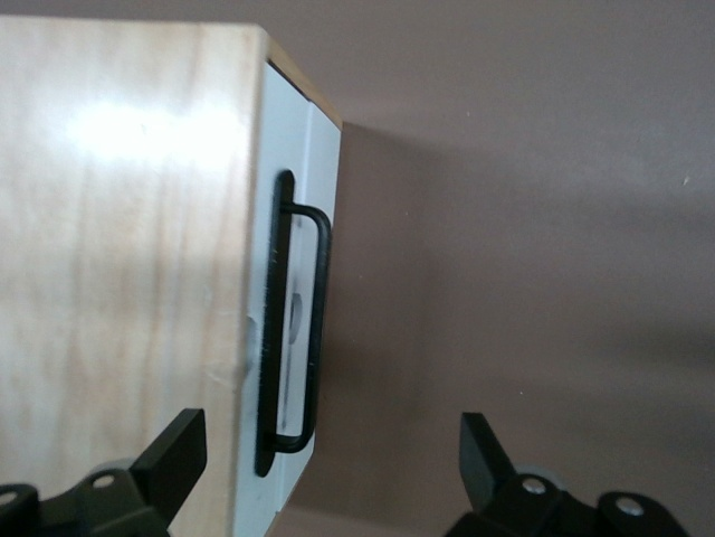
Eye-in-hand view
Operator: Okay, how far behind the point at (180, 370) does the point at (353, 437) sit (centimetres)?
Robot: 20.9
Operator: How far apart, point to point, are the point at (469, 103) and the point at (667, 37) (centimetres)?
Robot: 17.1
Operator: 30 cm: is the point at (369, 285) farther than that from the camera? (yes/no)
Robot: Yes.
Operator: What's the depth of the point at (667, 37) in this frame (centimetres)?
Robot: 37.0
